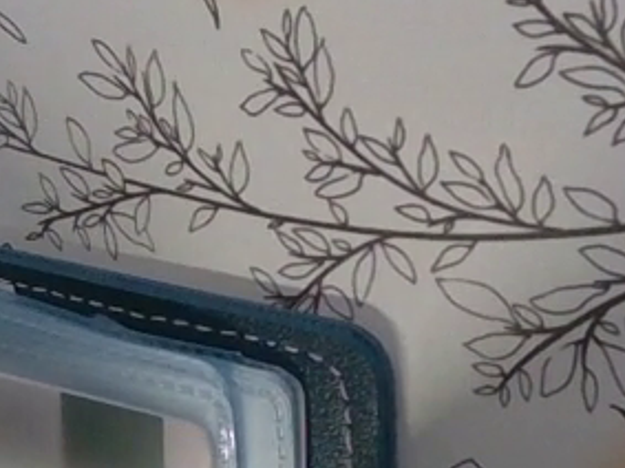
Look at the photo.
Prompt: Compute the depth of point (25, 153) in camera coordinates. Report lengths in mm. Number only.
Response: 110

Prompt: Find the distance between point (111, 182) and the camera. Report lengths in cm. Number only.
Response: 10.3

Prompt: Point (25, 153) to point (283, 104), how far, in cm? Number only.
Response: 3.7

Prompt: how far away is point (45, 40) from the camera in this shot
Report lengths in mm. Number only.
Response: 103

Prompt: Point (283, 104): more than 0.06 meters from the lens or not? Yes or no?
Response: yes

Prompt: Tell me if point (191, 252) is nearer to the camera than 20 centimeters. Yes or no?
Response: yes

